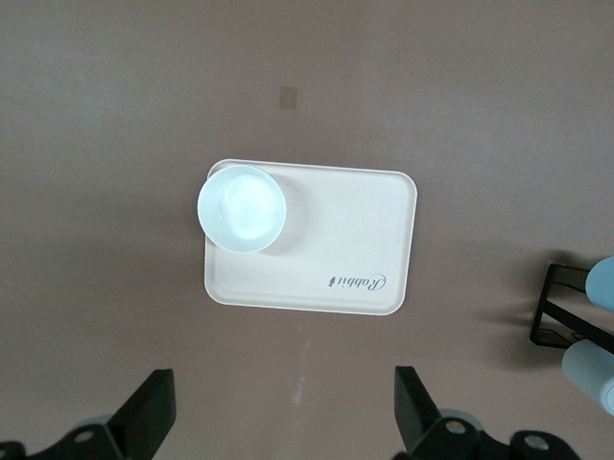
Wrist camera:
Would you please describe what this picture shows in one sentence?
Seen from above, a light blue cup-like object sits on a white tray with dark lettering on a brownish-grey surface, with a black rack and more light blue items at the right and two black gripper fingers at the bottom.
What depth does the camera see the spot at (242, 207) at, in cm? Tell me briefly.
Roughly 54.1 centimeters from the viewpoint.
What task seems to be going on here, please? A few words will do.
Moving cups, perhaps onto or off a tray
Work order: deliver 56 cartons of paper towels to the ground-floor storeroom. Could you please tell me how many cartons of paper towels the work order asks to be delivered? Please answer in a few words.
56 cartons
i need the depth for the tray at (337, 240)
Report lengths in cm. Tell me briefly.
Somewhere near 56.2 centimeters.
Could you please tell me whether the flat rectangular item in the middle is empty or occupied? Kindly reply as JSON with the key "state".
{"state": "occupied"}
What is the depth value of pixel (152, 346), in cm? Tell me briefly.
Roughly 59.7 centimeters.
